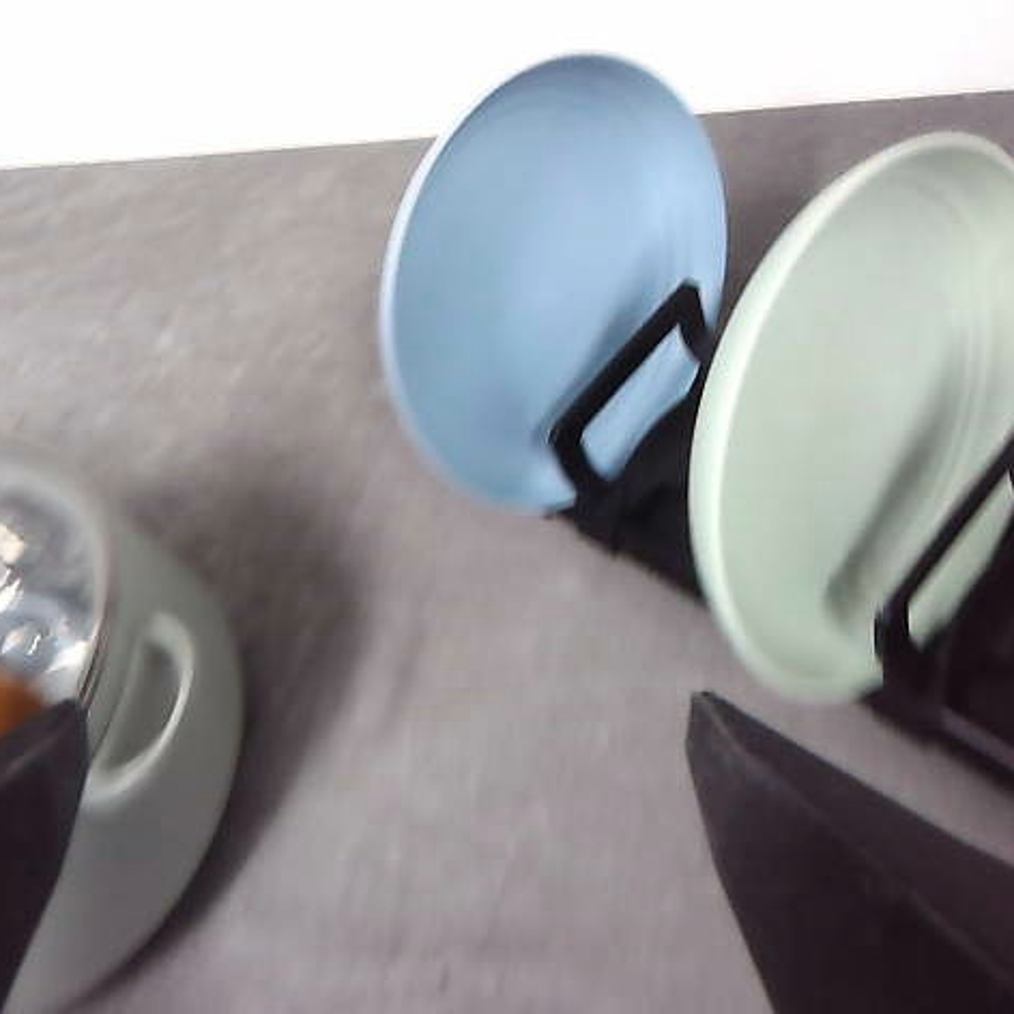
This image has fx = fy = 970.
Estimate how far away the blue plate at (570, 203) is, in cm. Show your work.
Actual span ≈ 19.5 cm
Opposite edges: (412, 437), (677, 102)
Span in pixels = √((677 − 412)² + (437 − 102)²) = 427 px
Depth = focal length × actual span / span in pixels = 970 × 19.5 / 427 = 44.3 cm
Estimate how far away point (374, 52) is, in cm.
69.7
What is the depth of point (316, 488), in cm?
58.0
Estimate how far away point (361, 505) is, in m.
0.56
